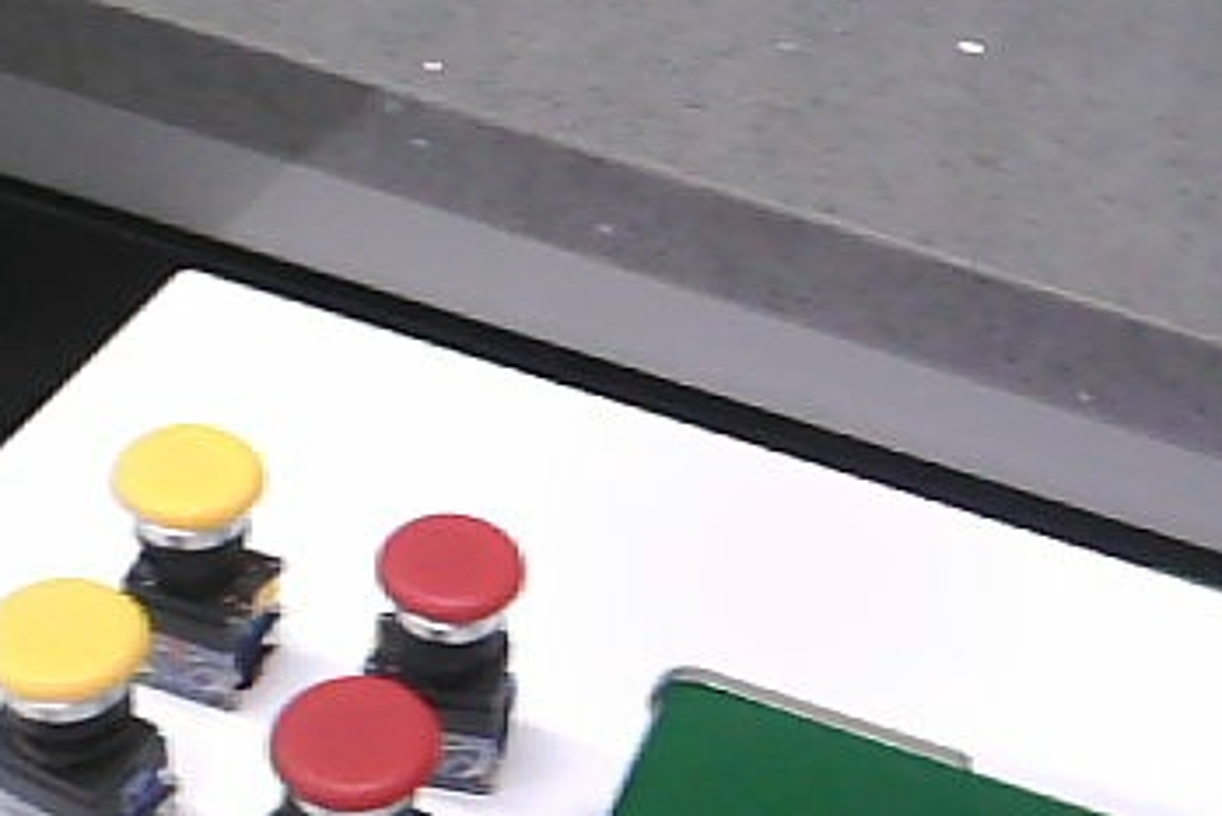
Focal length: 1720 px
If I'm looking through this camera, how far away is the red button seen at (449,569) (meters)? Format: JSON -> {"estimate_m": 0.437}
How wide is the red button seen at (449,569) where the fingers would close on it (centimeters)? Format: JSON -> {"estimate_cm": 3.6}
